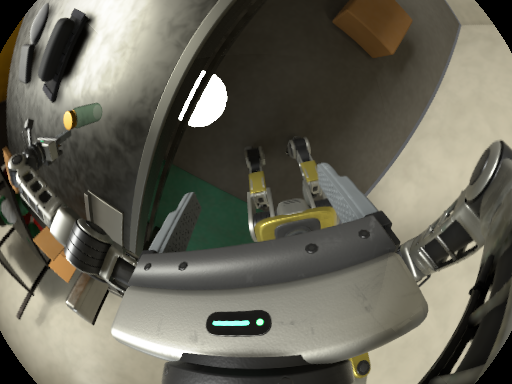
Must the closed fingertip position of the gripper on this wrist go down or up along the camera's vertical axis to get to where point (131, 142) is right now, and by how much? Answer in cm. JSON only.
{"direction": "up", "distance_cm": 16.0}

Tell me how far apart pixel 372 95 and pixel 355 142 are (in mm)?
451

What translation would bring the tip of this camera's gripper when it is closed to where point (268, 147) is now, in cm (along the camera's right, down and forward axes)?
(9.8, -34.4, 118.8)

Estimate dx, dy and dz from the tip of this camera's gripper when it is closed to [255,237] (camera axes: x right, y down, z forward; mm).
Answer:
(-2, 173, 484)

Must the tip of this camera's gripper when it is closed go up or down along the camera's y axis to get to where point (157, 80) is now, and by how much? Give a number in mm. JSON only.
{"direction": "up", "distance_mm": 313}

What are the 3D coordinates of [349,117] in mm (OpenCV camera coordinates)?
(755, -602, 1192)

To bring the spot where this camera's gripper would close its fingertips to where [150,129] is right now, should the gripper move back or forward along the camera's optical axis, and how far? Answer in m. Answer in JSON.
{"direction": "forward", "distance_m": 0.295}

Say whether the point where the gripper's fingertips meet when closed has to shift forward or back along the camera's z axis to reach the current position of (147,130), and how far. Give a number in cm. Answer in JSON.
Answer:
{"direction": "forward", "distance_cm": 29.5}

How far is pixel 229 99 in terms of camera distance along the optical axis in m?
1.149

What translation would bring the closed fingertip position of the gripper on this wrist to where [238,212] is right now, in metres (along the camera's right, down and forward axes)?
(-0.165, 0.198, 1.496)

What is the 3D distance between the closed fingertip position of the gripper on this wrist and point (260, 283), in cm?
10.8

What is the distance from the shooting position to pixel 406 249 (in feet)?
0.772

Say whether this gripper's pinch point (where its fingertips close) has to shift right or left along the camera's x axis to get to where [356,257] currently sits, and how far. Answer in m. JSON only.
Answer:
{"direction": "right", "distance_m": 0.033}

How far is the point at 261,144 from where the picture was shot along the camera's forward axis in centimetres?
132.8

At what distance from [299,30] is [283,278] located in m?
1.476

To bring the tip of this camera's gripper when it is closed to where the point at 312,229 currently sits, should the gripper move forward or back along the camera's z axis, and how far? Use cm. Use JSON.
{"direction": "forward", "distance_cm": 41.0}

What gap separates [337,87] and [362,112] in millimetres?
305

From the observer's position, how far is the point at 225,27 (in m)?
0.355

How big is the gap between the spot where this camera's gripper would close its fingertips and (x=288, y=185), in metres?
1.389

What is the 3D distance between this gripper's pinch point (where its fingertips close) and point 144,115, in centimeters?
49.0
